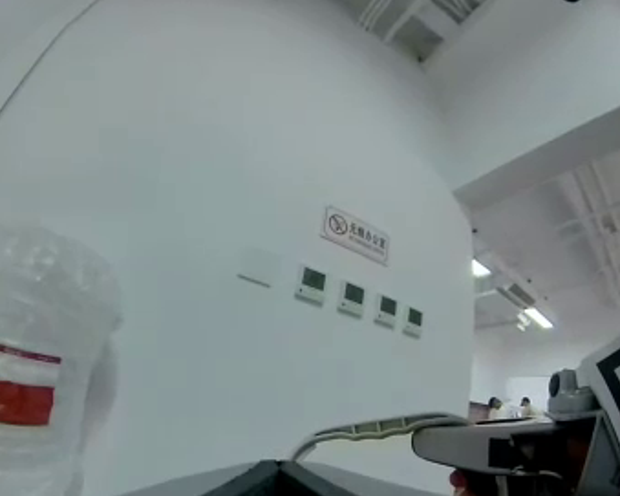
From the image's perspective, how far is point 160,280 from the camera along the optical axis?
0.554m

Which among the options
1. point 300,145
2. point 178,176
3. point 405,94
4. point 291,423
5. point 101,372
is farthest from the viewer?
point 405,94

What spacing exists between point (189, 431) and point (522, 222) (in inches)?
156.15

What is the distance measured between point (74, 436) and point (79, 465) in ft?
0.578

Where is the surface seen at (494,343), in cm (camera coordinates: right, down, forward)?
(341.0, 152.2, 442.9)

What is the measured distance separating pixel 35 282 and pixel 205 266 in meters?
0.385

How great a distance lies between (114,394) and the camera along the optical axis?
41.7cm

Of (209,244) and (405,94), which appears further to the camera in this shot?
(405,94)

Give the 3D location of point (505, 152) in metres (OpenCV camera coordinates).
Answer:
(0.833, -0.445, 1.116)

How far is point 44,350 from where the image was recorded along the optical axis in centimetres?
24.1

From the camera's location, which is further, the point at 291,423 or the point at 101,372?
the point at 291,423

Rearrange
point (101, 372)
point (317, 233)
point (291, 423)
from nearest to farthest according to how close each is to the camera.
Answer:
point (101, 372) < point (291, 423) < point (317, 233)

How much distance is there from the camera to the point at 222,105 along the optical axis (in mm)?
827

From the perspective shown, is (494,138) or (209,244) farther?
(494,138)

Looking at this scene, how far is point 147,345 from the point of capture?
1.607ft

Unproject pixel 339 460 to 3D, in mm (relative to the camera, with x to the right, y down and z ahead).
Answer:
(95, 552, 592)

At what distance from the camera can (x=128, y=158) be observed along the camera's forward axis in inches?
24.53

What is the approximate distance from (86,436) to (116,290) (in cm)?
33.6

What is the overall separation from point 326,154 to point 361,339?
1.987 ft

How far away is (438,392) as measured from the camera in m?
0.848

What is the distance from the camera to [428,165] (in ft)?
4.176

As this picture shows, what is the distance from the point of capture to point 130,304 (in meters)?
0.504

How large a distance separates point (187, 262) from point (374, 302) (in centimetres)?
54.1
